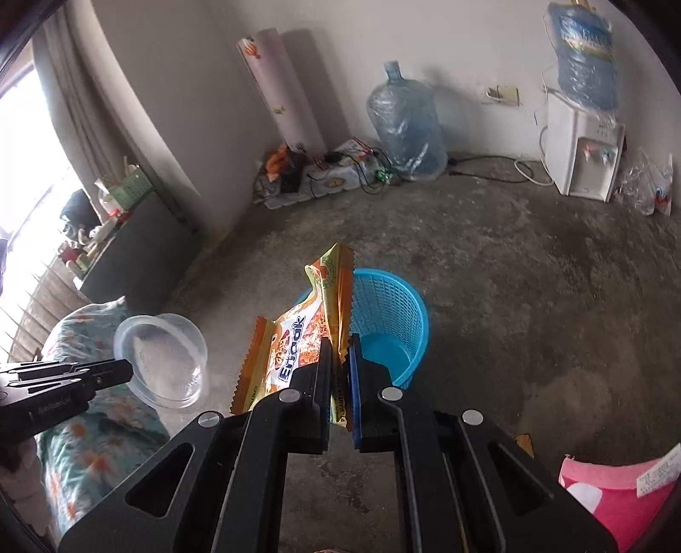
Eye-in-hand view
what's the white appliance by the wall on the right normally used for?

It's a water dispenser, used for serving drinking water.

How much further from the camera does the point at (326, 220) appear to be than the point at (307, 394)? Round it. Don't use digits.

Ninety centimetres.

Is the Enaak noodle packet at pixel (307, 336) at a shallower depth than the point at (339, 121)?

Yes.

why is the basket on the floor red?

It's not red, it's blue.

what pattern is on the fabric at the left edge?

It has a floral print with orange-pink flowers on a blue-green background.

